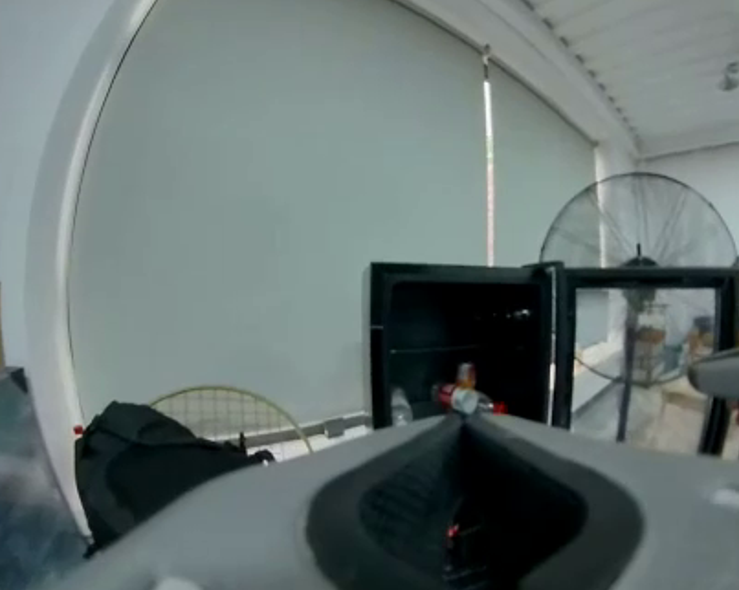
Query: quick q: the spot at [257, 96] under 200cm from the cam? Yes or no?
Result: Yes
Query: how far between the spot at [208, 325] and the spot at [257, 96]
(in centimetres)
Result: 86.6cm
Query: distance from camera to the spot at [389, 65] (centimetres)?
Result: 115.4cm
